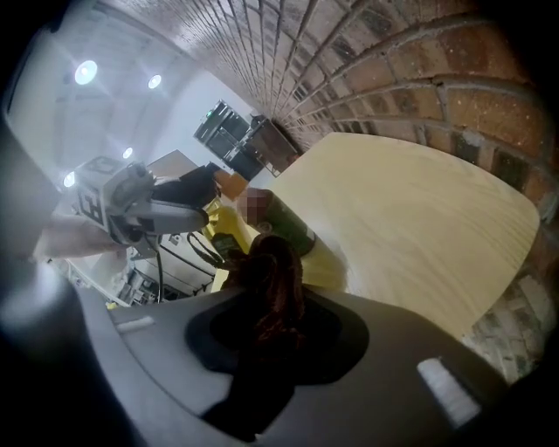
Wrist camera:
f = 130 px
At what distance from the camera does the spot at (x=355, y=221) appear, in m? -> 0.176 metres or so.
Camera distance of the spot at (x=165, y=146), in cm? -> Close to 356.1 centimetres.
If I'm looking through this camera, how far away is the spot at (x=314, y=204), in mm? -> It's roughly 267 millimetres from the lens.
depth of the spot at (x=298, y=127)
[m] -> I'd say 0.915 metres.
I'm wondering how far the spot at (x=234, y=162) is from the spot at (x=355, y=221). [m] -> Approximately 5.167 metres.
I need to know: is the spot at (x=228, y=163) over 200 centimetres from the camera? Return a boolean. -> True
